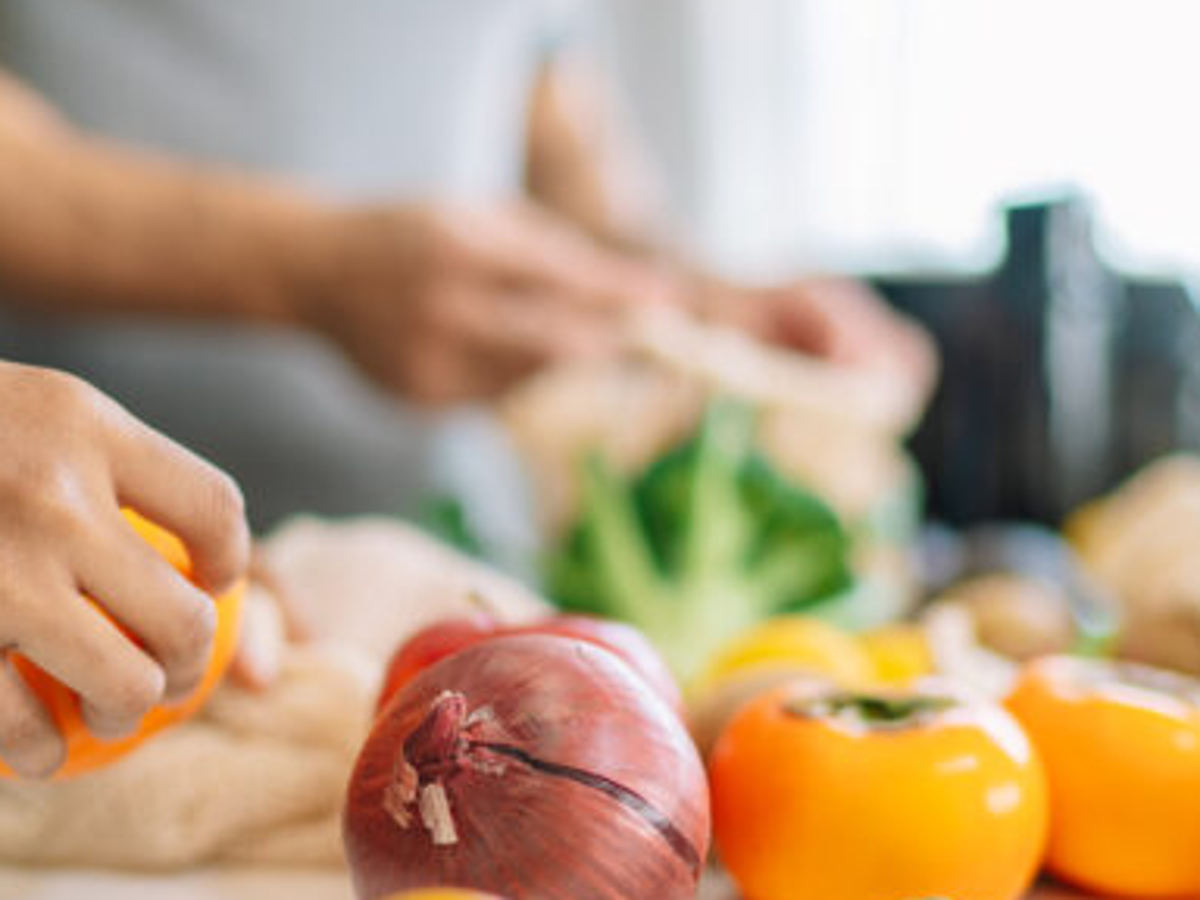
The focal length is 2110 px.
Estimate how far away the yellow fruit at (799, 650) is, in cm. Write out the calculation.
Opposite edges: (702, 673), (875, 672)
Actual span ≈ 5.3 cm
Span in the image = √((875 − 702)² + (673 − 672)²) = 173 px
Depth = focal length × actual span ÷ span in the image = 2110 × 5.3 ÷ 173 = 64.6 cm
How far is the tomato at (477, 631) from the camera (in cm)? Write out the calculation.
Opposite edges: (382, 674), (671, 673)
Actual span ≈ 7.7 cm
Span in the image = √((671 − 382)² + (674 − 673)²) = 289 px
Depth = focal length × actual span ÷ span in the image = 2110 × 7.7 ÷ 289 = 56.2 cm
